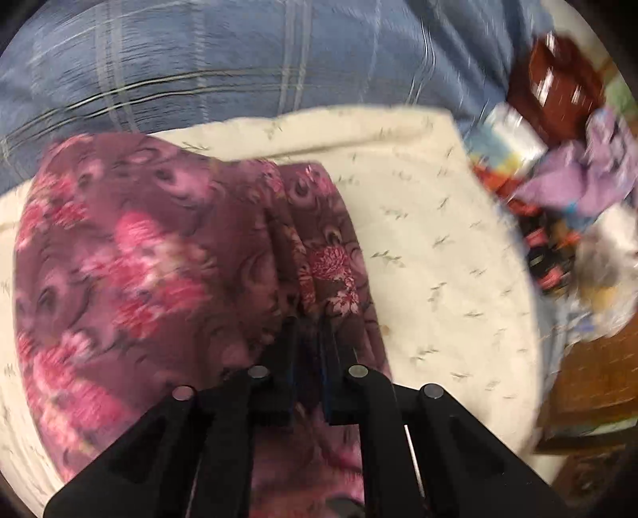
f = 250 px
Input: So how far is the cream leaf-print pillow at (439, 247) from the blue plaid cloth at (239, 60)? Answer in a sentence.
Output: The estimated distance from the blue plaid cloth at (239, 60) to the cream leaf-print pillow at (439, 247) is 239 millimeters.
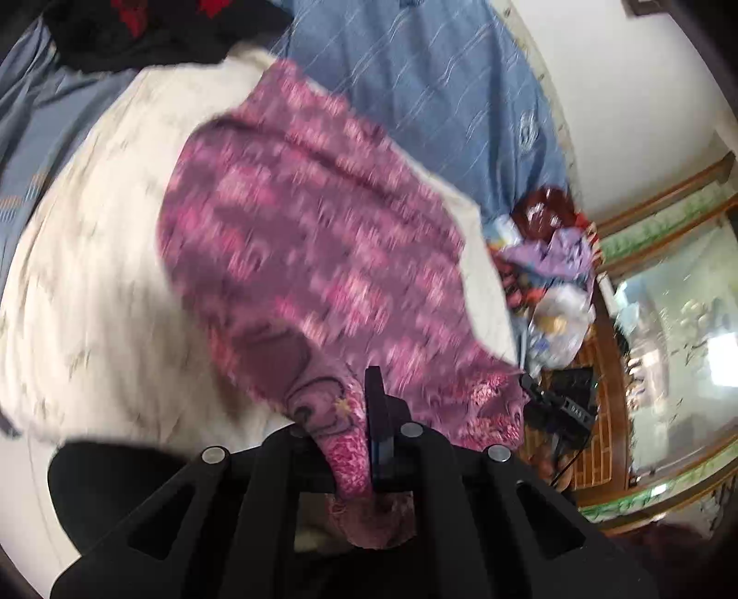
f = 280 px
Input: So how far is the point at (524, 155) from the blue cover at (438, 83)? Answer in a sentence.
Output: The estimated distance from the blue cover at (438, 83) to the point at (524, 155) is 381 millimeters.
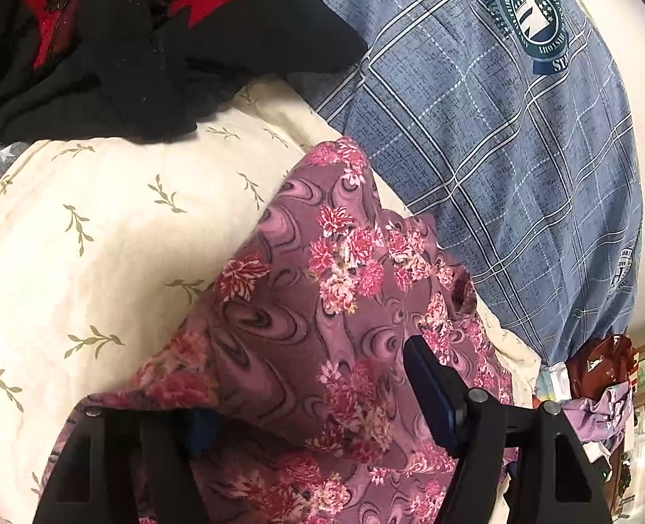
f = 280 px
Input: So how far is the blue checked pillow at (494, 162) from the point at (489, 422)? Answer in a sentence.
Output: The estimated distance from the point at (489, 422) to the blue checked pillow at (494, 162) is 295 millimeters.
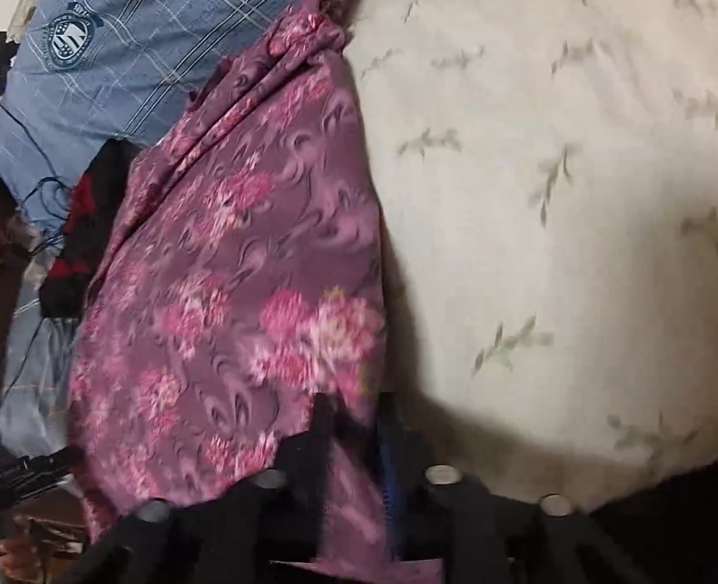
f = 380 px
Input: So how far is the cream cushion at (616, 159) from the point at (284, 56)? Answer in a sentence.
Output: The estimated distance from the point at (284, 56) to the cream cushion at (616, 159) is 220 millimeters.
